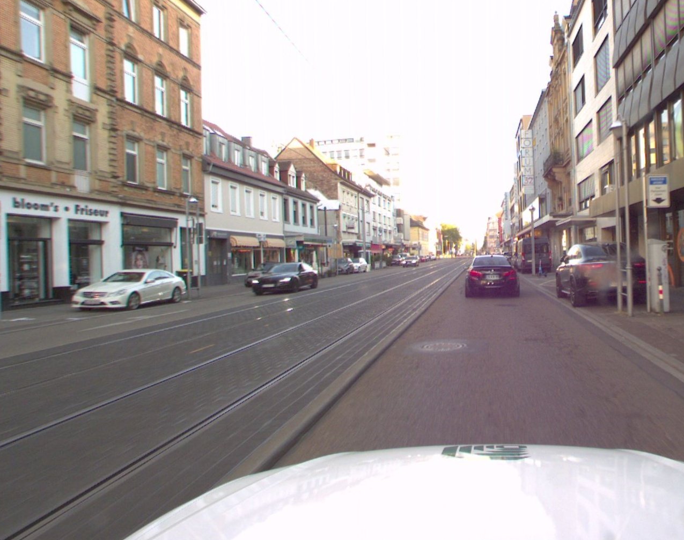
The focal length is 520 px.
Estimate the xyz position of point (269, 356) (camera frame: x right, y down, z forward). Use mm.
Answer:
(-972, 1268, 8431)

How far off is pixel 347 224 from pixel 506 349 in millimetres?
57940

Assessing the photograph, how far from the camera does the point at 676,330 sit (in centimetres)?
833

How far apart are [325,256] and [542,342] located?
161 feet

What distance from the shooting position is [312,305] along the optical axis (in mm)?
17090

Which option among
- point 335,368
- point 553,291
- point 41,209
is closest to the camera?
point 335,368

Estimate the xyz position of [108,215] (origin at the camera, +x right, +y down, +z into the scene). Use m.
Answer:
(-9.61, -2.38, 26.03)

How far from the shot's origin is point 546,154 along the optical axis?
4625cm

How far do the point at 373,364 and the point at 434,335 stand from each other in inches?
107

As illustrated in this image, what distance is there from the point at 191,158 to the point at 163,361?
26076 millimetres

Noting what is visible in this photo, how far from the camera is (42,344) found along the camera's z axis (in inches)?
504

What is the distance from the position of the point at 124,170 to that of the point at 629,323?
24194 millimetres

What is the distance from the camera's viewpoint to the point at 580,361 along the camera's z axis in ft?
22.2

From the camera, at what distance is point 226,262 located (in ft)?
120

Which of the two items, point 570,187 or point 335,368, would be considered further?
point 570,187

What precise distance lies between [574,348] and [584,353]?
1.20 ft

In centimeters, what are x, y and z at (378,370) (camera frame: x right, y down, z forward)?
(54, 131, 701)

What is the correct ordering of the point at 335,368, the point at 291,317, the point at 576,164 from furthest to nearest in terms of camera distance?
the point at 576,164
the point at 291,317
the point at 335,368

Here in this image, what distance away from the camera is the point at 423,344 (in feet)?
29.5

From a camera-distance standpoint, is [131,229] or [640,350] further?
[131,229]

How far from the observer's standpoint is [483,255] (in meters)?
18.1

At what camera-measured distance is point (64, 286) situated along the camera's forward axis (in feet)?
77.8

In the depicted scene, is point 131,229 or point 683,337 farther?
point 131,229
